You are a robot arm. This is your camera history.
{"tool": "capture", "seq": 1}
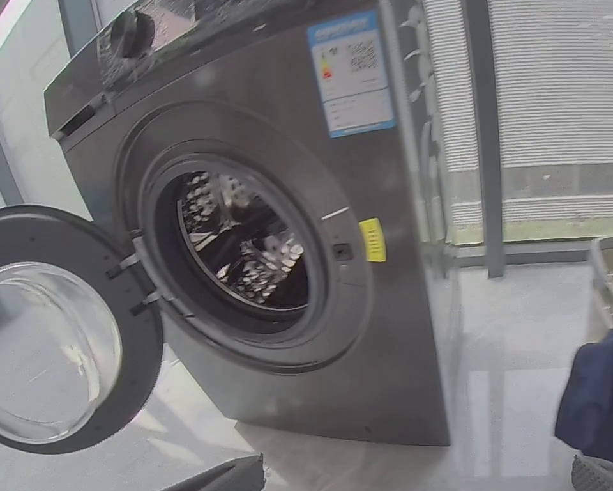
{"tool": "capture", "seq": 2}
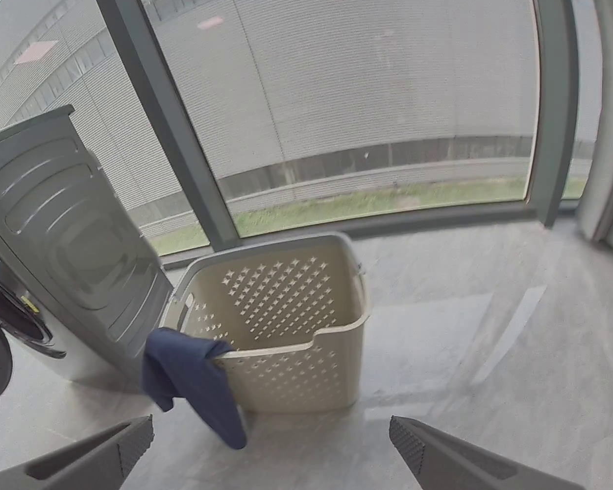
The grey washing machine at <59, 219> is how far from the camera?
About 43.0 cm.
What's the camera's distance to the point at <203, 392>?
About 36.4 cm.
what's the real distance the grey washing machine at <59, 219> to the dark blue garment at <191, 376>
About 49.3 cm.
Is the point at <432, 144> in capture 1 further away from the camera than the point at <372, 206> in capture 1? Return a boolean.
True
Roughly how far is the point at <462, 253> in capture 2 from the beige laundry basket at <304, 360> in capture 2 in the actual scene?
About 83.3 cm.
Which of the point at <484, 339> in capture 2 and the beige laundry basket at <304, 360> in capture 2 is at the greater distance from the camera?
The point at <484, 339> in capture 2.
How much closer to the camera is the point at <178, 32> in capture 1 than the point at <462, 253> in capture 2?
58.6 cm.
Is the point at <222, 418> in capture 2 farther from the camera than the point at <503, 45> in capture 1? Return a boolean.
False
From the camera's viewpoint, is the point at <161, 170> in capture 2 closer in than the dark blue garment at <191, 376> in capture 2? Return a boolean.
False
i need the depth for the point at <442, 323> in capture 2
About 69.7 cm.
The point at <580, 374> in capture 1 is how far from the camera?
About 30.0 cm.
